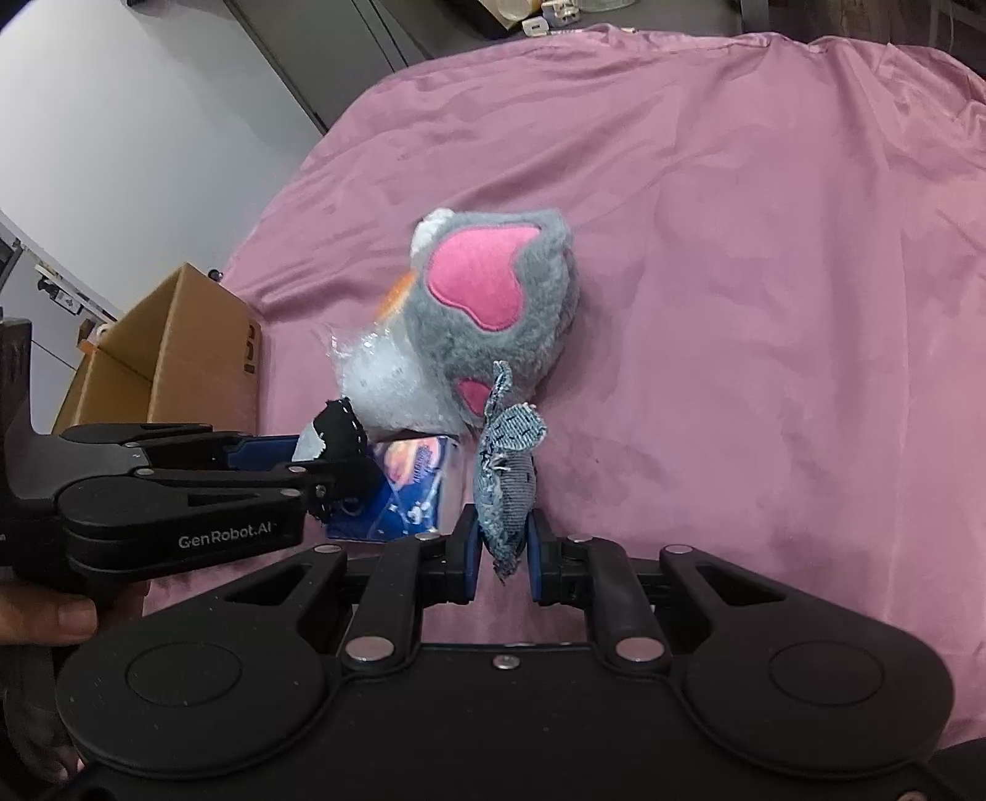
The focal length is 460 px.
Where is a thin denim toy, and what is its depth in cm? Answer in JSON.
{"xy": [506, 475], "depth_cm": 12.7}
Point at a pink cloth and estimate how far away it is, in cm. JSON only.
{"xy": [740, 247], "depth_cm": 21.6}
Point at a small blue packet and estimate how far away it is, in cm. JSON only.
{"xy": [407, 487], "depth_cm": 21.2}
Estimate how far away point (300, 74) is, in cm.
113.6
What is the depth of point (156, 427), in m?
0.185
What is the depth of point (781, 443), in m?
0.164
